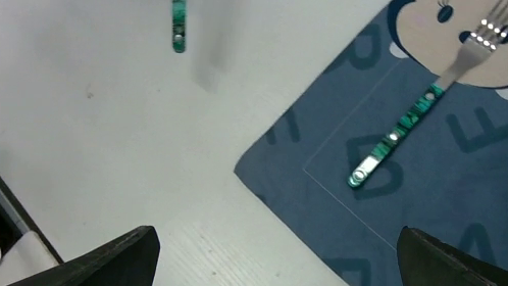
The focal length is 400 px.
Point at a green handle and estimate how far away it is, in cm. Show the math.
Location: (382, 151)
Opposite edges: (351, 185), (439, 87)
Span in pixels = sqrt((439 - 351)^2 + (185 - 87)^2) = 132 px
Actual span ≈ 11.5 cm
Distance = focal length * actual span / span in pixels = 400 * 11.5 / 132 = 34.8 cm
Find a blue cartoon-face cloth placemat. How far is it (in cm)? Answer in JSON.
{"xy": [456, 180], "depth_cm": 33.4}
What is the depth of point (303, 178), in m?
0.366
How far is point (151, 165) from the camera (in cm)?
40.7
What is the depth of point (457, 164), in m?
0.336
